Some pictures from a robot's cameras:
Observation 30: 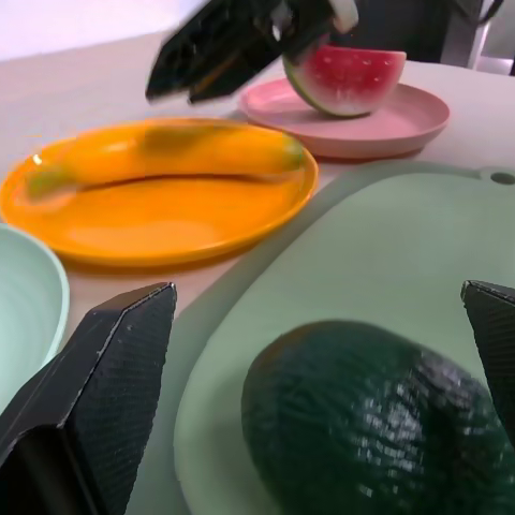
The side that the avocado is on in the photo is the right.
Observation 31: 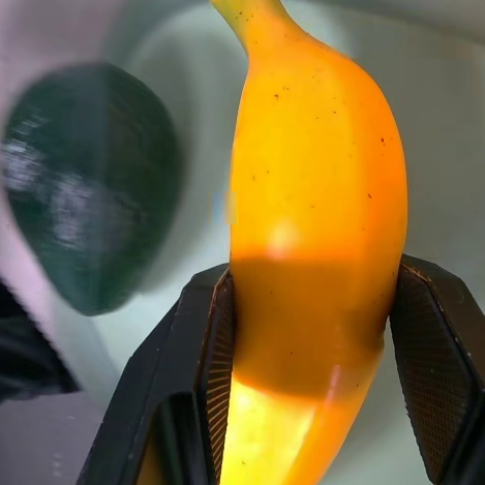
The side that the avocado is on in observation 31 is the left.
